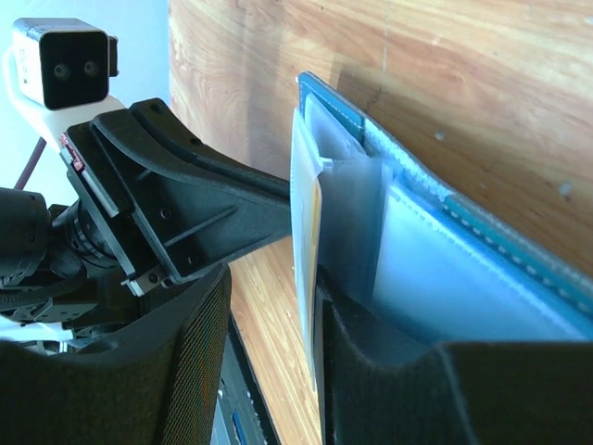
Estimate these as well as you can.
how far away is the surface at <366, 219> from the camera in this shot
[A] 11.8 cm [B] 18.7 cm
[A]
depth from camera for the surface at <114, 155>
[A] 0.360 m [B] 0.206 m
[B]
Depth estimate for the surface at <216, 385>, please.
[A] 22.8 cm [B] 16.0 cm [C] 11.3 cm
[C]
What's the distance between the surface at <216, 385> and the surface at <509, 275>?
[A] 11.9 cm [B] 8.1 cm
[B]
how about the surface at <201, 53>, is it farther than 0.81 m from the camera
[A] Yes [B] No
[B]
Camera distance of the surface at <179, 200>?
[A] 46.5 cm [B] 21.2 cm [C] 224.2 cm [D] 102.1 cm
[B]
